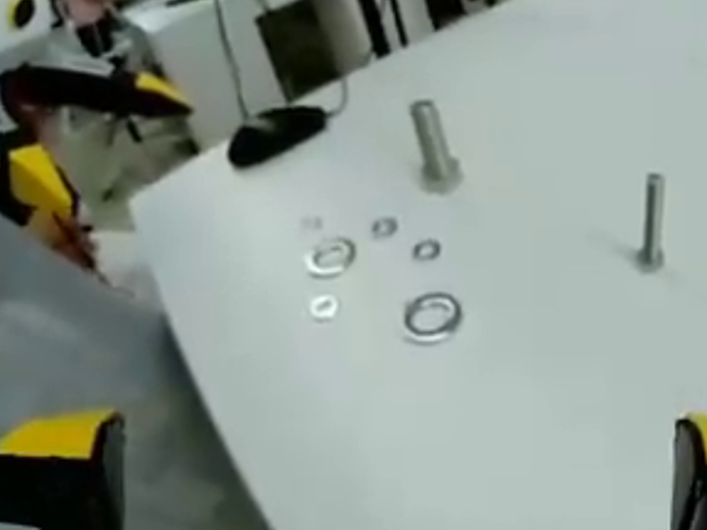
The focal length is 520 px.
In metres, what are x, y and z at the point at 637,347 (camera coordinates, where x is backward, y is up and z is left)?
(-0.233, -0.045, -0.141)

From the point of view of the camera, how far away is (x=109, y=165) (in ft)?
8.826

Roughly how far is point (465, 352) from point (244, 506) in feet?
0.470

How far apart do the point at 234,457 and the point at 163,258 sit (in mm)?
230

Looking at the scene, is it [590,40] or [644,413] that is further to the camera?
[590,40]

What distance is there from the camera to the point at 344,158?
1.541 feet

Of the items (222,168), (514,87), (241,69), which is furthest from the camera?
(241,69)

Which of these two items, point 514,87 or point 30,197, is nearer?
point 30,197

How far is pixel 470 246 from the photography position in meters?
0.330

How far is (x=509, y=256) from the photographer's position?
12.29 inches

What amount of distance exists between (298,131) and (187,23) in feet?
5.625

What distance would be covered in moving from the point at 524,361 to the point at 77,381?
0.832 feet

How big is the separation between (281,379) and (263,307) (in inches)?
2.60

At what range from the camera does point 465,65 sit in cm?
55.5

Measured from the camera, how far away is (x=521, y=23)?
61.1cm

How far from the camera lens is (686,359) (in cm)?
21.6

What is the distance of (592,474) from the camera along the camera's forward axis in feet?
0.645

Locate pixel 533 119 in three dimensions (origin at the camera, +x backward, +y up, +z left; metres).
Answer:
(-0.421, 0.125, -0.157)

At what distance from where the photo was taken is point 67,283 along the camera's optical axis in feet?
1.045

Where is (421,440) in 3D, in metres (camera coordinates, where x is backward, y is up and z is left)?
(-0.241, -0.085, -0.032)

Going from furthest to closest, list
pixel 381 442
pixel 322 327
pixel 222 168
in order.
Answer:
pixel 222 168
pixel 322 327
pixel 381 442

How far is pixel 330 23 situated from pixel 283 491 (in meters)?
2.138

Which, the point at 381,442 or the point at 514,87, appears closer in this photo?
the point at 381,442
